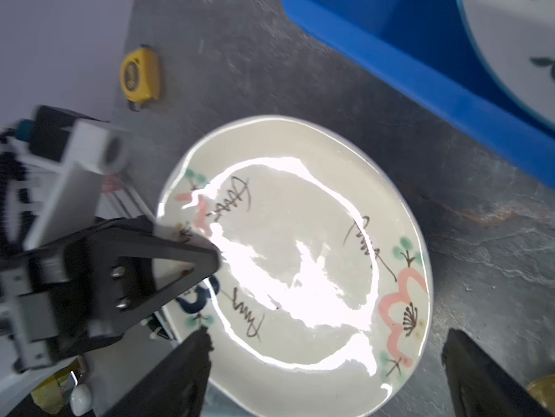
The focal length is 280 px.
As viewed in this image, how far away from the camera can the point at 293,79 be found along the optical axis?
25.2 centimetres

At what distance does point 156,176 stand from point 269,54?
0.809 feet

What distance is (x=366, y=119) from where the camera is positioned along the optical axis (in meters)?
0.210

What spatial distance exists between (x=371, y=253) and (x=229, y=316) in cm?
12.4

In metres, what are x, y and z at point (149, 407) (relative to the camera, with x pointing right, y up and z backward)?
(-0.028, -0.042, -0.073)

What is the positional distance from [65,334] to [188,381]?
0.155m

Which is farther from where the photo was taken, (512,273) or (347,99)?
(347,99)

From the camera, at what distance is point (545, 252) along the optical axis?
0.480 feet

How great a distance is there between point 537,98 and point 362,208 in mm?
102

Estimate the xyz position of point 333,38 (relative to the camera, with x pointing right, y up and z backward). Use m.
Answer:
(0.025, 0.072, -0.118)

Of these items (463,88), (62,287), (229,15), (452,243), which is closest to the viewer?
(463,88)

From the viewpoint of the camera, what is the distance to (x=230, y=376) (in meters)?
0.226

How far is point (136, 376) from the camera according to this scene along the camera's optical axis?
21.40 inches

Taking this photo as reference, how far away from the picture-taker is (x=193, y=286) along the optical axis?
22.3 cm

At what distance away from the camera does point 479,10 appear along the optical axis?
120mm

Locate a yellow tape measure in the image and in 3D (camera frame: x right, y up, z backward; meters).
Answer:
(139, 74), at (-0.169, 0.159, -0.374)

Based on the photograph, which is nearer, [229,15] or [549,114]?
[549,114]

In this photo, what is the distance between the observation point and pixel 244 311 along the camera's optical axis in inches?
8.80
